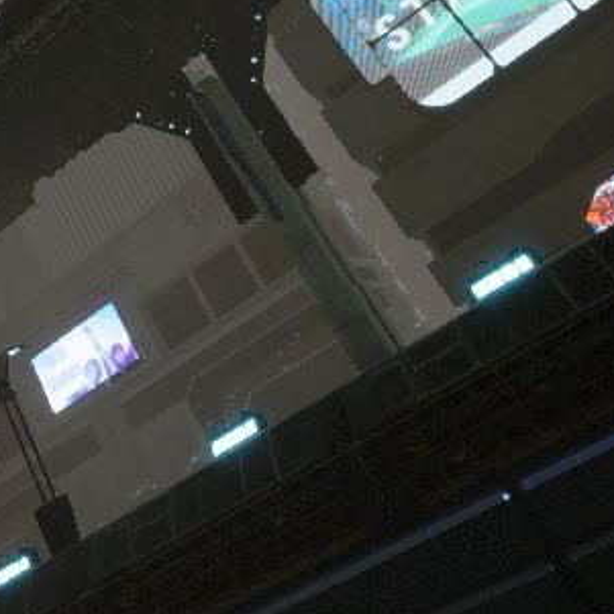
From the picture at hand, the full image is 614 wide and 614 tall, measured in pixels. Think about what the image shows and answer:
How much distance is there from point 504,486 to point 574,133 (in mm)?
13797

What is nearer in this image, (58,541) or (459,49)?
(58,541)

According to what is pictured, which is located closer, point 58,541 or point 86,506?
point 58,541

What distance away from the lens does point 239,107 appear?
14.4m

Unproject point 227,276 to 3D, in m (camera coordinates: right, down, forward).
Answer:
(-3.41, -1.38, 27.43)

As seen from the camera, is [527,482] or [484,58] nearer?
[527,482]

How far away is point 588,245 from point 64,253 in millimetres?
24772

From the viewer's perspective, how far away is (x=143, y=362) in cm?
2827

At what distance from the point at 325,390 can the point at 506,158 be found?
11.3 meters

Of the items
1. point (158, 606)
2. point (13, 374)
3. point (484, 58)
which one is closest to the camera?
point (158, 606)

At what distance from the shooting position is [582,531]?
9.66 metres

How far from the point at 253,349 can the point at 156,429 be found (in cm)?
567

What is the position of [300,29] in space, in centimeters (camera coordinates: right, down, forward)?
(-18, -946, 2112)

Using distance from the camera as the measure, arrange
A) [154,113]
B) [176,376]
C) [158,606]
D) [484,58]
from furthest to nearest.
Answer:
[176,376]
[484,58]
[154,113]
[158,606]

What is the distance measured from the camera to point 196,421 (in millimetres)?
27974

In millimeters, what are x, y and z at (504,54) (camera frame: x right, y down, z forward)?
(5801, -7523, 19155)

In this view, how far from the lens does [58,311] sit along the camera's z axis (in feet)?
108

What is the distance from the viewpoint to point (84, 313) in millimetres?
29296

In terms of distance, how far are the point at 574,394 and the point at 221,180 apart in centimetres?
841

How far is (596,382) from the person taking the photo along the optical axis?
10079mm

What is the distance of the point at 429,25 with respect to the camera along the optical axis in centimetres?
1965

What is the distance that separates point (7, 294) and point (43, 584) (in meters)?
20.6

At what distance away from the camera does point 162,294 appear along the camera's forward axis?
28357 mm
